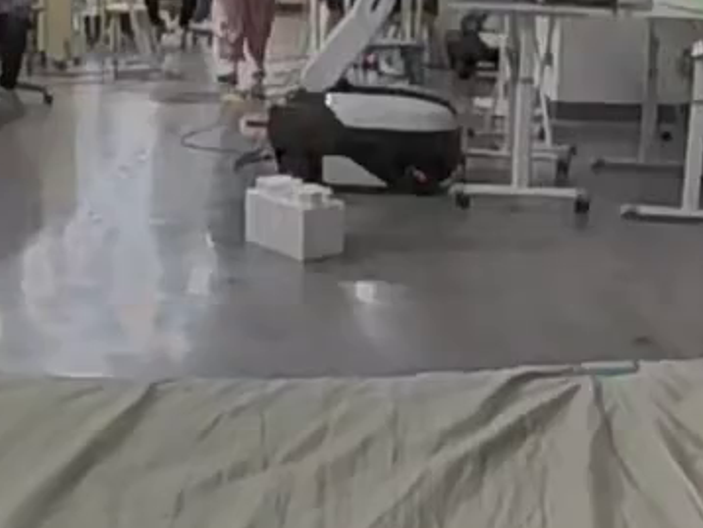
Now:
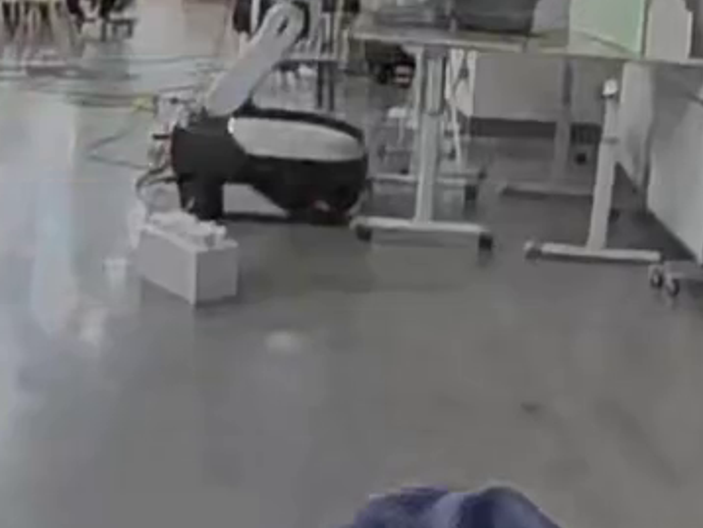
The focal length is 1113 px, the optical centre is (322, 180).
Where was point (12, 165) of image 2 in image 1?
[100, 163]
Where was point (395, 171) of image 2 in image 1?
[487, 148]
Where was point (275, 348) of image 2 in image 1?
[384, 298]
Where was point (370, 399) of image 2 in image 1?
[479, 342]
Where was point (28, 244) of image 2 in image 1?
[130, 221]
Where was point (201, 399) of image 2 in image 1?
[315, 344]
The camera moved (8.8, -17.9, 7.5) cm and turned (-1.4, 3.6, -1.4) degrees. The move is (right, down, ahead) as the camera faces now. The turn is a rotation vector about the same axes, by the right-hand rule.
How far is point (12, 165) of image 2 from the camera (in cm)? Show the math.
Same point in image 1: (100, 163)
Lens distortion: too large to triangulate
Depth by eye ~ 462.9 cm
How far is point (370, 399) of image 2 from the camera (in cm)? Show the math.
Same point in image 1: (479, 342)
Lens distortion: small
Without the rotation = (479, 342) rotated by (1.4, -3.6, 1.4) degrees = (404, 316)
Disparity in y = 316 - 399 = -83 px
Pixels from centre = 316 - 180 = 136 px
Depth = (focal length * move down - pixels from centre * move ahead) / disparity = (1113 * (-17.9) - 136 * 7.5) / (-83) = (-19922.7 - 1020) / (-83) = -20942.7 / (-83) = 252.3 cm
